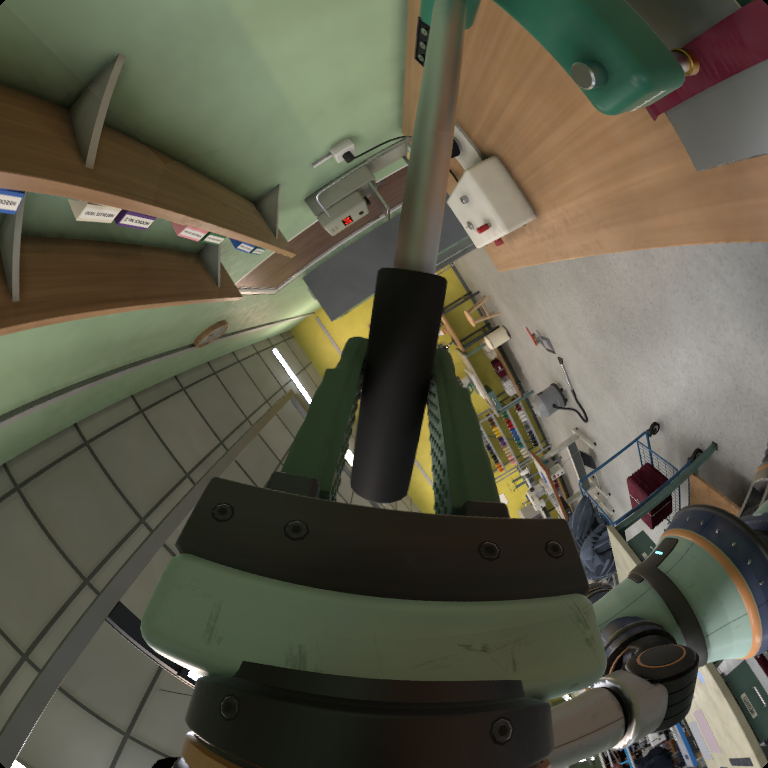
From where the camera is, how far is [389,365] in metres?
0.128

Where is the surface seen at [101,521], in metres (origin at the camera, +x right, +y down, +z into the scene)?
(-1.610, 0.784, 1.236)

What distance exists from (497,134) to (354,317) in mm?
5412

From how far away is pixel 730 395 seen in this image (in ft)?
3.140

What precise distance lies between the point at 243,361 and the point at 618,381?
4037mm

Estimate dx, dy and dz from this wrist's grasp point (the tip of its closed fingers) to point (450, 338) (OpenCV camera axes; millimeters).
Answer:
(1225, -829, 5730)

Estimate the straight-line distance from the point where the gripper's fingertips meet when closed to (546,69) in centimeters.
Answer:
52.4

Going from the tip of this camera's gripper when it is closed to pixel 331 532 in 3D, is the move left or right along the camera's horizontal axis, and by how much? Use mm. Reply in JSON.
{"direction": "left", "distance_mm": 17}

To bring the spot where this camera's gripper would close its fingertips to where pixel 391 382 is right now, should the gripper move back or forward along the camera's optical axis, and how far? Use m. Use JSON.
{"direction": "back", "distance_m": 0.038}

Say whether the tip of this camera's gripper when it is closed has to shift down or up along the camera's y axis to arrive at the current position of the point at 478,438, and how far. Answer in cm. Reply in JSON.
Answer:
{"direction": "down", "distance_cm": 3.2}

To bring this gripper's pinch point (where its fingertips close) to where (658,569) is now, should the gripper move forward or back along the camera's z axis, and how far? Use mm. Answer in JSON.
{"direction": "forward", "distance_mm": 160}

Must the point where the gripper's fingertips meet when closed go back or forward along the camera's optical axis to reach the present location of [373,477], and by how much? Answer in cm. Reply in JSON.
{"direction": "back", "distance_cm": 2.6}

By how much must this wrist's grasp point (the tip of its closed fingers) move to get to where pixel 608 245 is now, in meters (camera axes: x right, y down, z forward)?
(0.406, -0.241, 0.293)

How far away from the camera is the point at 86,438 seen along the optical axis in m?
1.403

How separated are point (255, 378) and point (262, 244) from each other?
3.293 m

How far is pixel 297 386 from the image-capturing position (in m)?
4.825

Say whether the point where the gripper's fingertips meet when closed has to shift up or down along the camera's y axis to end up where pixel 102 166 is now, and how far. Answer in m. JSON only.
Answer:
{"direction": "up", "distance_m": 0.294}

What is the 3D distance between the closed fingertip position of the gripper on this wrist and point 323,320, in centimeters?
592.9

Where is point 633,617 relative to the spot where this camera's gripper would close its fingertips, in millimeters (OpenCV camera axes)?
(367, 364, 125)

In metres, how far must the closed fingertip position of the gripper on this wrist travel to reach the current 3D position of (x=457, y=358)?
6.004
